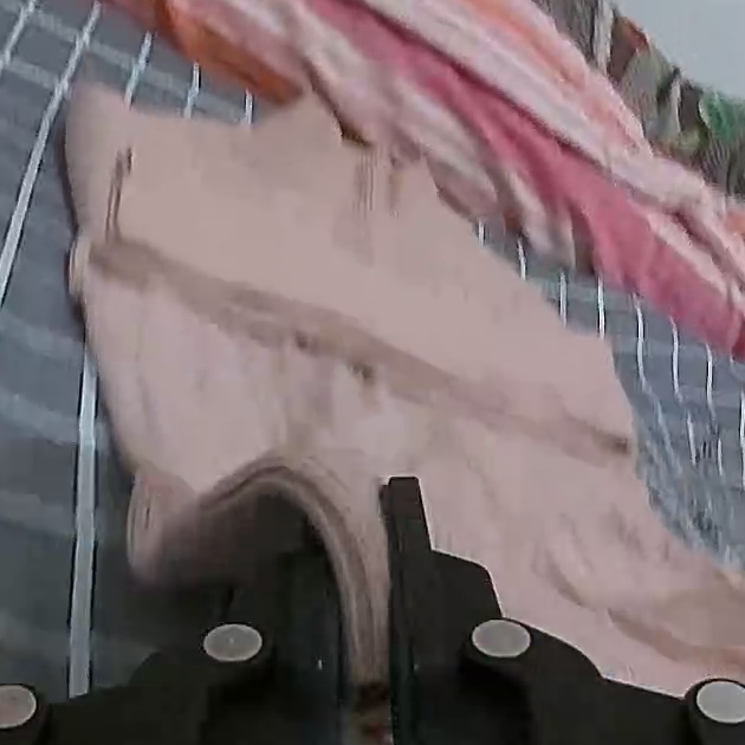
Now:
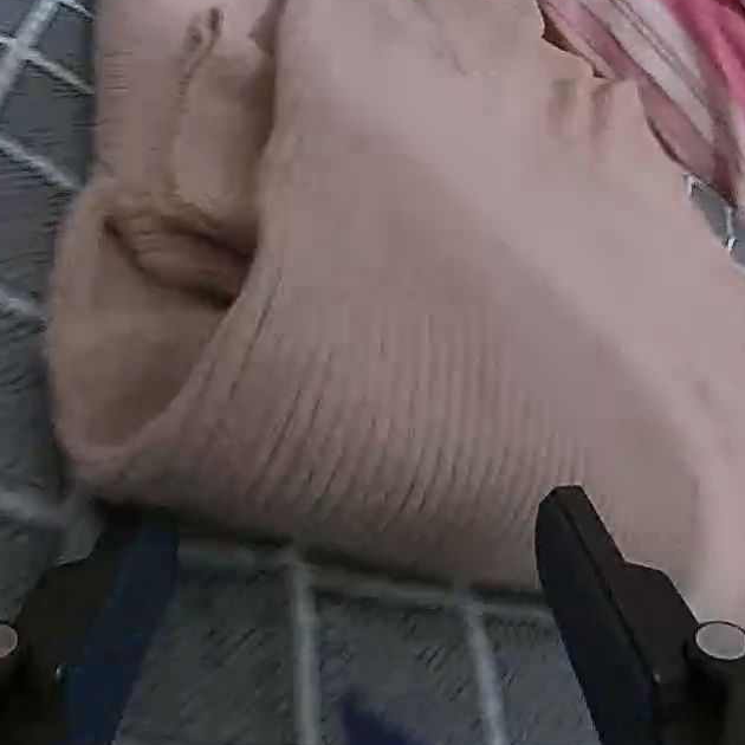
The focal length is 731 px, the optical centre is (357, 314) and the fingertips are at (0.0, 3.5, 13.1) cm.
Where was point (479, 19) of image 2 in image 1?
[299, 142]
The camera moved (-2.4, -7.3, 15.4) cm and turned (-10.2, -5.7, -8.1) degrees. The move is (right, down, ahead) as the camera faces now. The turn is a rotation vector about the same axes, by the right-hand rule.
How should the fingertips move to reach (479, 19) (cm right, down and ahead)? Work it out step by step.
Match in image 1: (299, 142)
Lens distortion: too large to triangulate
Depth by eye ≈ 29.7 cm
Right of the camera ≈ 5.3 cm
Down from the camera ≈ -12.9 cm
Offset = (right, down, depth) - fingertips = (5.3, -12.9, 29.7) - (0.0, 3.5, 13.1) = (5.3, -16.4, 16.6) cm
If I closed now, would that point be between the fingertips? no
